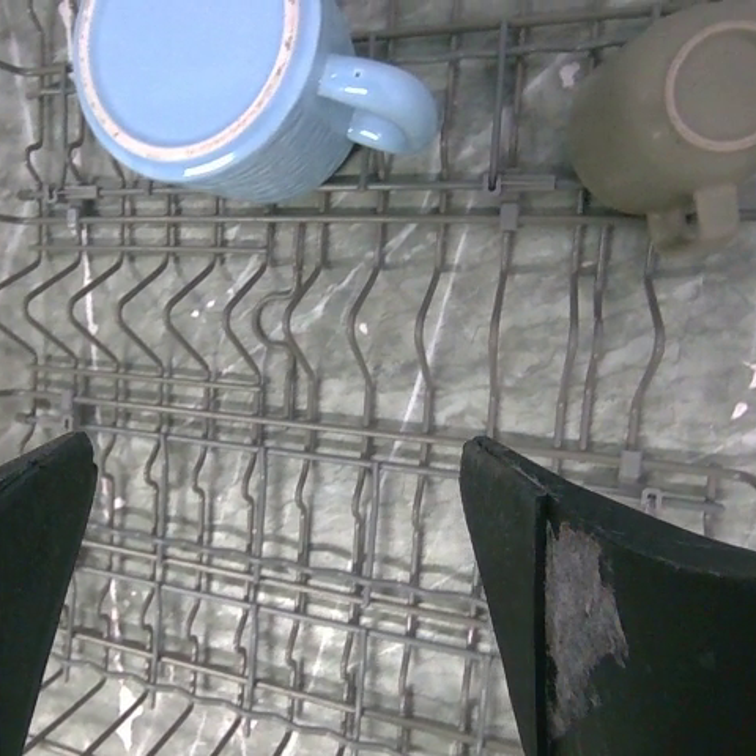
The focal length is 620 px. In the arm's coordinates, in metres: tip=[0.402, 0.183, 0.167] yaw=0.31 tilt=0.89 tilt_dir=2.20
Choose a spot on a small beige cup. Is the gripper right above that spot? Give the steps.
Small beige cup: at (706, 103)
Spot straight below the gripper: (414, 392)
Error right in the image ≈ 0.105 m
Error up in the image ≈ 0.101 m
Image right, in the arm's axes = (cos(yaw), sin(yaw)) = (cos(0.31), sin(0.31)) = (0.952, 0.305)
Image up, in the arm's axes = (-sin(yaw), cos(yaw)) = (-0.305, 0.952)
Move = error right * image right + error up * image up = 0.105 * (0.952, 0.305) + 0.101 * (-0.305, 0.952) = (0.069, 0.128) m
Target = tip + move = (0.402, 0.183) + (0.069, 0.128) = (0.471, 0.311) m
Distance to move = sqrt(0.069^2 + 0.128^2) = 0.145 m
Lined up (within 0.02 m)? 0.145 >= 0.02, so no
